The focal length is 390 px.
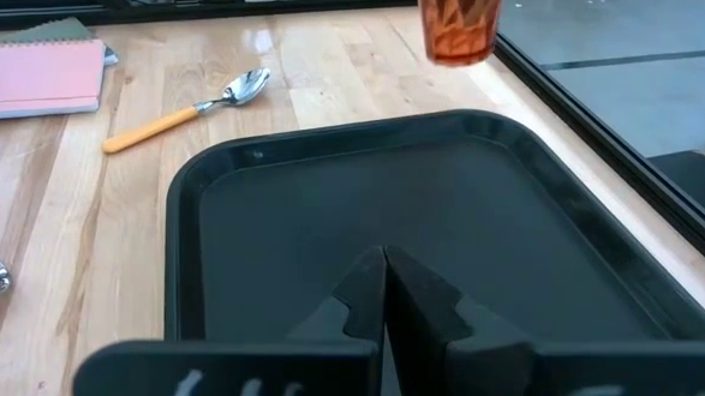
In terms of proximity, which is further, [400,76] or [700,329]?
[400,76]

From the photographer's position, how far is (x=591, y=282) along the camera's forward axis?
12.10 inches

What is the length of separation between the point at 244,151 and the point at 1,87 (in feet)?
0.918

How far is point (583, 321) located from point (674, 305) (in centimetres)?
6.9

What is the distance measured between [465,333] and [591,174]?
1.331ft

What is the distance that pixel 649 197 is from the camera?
373 millimetres

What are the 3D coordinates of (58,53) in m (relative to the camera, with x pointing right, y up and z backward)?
(-0.345, 0.169, -0.444)

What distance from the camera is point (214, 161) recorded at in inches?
13.46

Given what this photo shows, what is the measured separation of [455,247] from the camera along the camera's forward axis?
319 millimetres

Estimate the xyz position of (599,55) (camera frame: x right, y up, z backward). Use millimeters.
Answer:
(1669, 961, -2636)

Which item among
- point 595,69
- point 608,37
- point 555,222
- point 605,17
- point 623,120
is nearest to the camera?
point 555,222

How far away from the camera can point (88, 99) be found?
0.398m

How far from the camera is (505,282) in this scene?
0.300 meters

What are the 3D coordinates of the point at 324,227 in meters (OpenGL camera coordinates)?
(-0.023, -0.024, -0.323)

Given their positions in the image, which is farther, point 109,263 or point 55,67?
point 55,67

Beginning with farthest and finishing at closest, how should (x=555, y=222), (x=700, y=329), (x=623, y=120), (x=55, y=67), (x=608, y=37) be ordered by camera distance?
(x=608, y=37)
(x=623, y=120)
(x=55, y=67)
(x=555, y=222)
(x=700, y=329)

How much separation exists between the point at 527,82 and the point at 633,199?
0.199 meters

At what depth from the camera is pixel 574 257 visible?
1.057 feet

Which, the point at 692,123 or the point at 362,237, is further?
the point at 692,123

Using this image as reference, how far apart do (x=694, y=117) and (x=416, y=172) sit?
262.6 cm

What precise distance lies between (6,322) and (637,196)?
526 mm

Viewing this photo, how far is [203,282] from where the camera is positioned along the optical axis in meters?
0.279

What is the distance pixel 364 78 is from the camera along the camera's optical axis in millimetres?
482
